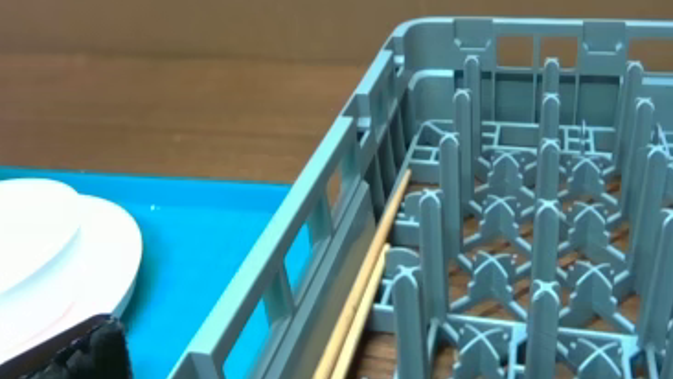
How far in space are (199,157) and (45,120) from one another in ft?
0.647

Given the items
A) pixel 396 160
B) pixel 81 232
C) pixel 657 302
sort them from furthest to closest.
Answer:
pixel 396 160
pixel 81 232
pixel 657 302

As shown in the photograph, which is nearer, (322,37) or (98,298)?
(98,298)

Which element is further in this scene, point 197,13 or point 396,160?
point 197,13

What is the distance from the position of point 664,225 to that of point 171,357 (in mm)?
254

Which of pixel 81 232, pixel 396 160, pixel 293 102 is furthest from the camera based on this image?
pixel 293 102

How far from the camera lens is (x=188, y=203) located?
1.489ft

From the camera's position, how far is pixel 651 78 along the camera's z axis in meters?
0.406

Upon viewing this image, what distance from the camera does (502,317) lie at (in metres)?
0.317

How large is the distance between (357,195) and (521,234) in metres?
0.108

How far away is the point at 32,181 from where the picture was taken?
401mm

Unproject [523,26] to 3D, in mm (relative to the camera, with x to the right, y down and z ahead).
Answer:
(136, -119, 415)

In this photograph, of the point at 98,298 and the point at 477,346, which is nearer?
the point at 477,346

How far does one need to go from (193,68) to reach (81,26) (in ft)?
0.558

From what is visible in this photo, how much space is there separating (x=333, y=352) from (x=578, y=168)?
0.668 feet

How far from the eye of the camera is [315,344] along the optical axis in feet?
0.924

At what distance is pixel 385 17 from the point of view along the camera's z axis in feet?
1.980

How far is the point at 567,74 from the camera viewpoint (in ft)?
1.388

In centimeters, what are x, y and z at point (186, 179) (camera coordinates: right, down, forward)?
(-10.9, -0.9, 46.0)

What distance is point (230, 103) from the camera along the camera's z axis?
597 millimetres

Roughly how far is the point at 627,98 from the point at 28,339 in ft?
1.290

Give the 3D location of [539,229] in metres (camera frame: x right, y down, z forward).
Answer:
(0.113, 0.022, 0.324)

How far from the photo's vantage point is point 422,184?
0.432 metres
